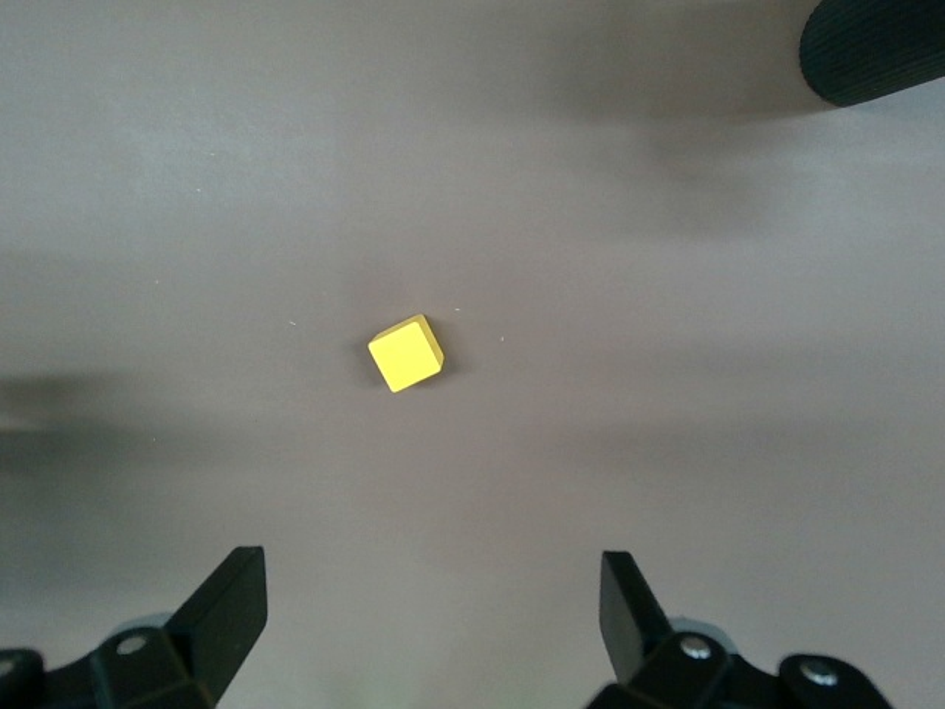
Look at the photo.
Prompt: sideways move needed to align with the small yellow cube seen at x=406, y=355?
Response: Just about 1.8 inches left.

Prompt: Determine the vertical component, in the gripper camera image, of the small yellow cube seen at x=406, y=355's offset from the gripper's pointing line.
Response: It's 0.9 inches up.

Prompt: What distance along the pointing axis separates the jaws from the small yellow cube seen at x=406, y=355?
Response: Looks like 13.3 inches.

